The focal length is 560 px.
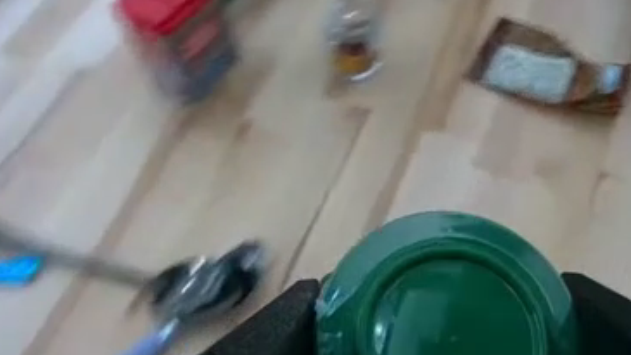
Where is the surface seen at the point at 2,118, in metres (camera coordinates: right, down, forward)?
(-0.235, -0.044, 0.456)

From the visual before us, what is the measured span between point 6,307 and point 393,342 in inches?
14.34

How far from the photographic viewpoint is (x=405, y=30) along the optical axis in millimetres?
470

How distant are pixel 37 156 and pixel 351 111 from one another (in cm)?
23.4

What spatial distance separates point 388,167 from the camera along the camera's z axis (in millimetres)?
407

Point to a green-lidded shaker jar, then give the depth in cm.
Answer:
(450,340), 8.6 cm

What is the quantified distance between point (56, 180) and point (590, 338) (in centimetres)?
41.1

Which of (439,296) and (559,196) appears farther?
(559,196)

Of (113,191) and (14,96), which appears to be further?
(14,96)

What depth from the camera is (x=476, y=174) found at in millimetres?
398

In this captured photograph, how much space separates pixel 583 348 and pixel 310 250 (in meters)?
0.30

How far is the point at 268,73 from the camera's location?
1.504 feet

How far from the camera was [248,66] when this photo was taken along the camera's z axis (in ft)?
1.52

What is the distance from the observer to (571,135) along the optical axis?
406 millimetres

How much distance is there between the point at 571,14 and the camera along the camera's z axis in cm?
46.5

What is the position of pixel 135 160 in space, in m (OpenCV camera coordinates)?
(-0.129, -0.012, 0.428)

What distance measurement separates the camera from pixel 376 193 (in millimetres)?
397

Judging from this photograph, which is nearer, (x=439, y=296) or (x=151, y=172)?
(x=439, y=296)
